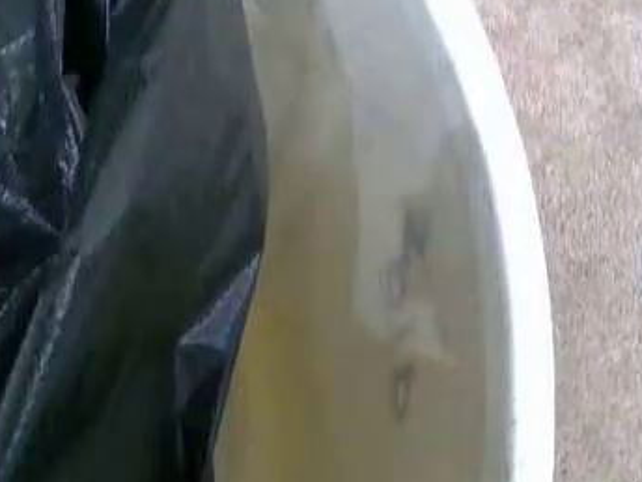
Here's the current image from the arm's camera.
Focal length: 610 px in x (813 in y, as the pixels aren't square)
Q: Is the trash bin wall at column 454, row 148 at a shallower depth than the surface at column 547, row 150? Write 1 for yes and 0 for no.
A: 1
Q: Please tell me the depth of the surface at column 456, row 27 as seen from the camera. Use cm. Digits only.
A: 15
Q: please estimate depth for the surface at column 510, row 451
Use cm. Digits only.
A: 13
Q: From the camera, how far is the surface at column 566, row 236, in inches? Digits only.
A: 19
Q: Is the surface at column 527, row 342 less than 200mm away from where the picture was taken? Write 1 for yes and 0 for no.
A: 1
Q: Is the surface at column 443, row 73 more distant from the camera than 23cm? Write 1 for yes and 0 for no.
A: 0
